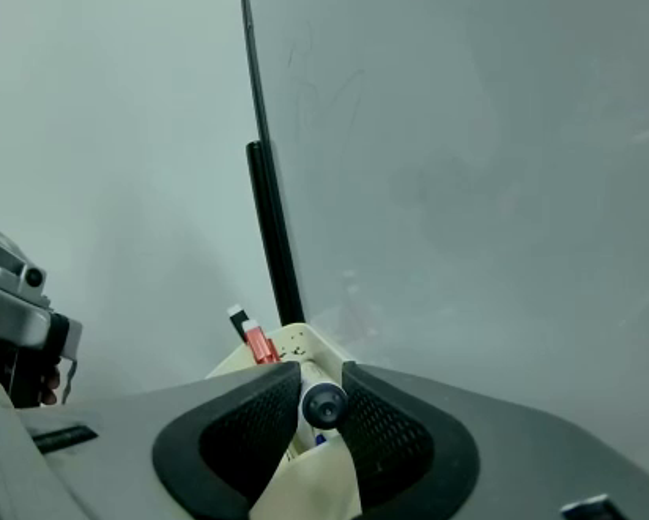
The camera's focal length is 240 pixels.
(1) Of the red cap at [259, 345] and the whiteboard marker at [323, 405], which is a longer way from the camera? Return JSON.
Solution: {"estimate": "red cap"}
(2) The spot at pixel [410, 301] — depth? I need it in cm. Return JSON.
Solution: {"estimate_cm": 7.7}
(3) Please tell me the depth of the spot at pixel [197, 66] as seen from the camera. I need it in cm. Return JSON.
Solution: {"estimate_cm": 48.5}
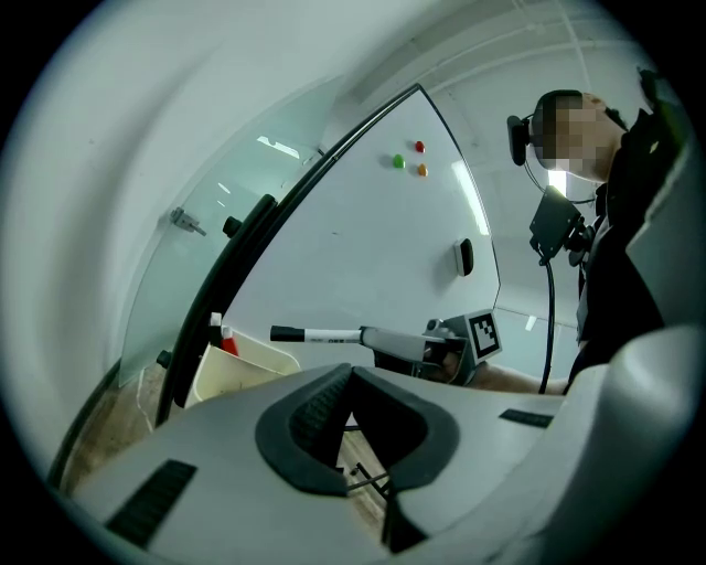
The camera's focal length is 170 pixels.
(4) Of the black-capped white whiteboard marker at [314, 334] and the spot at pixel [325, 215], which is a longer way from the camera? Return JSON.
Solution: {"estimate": "spot at pixel [325, 215]"}
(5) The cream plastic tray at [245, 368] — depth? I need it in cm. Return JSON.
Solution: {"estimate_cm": 14.9}
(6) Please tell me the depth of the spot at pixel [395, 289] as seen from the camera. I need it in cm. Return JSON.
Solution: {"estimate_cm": 32.3}
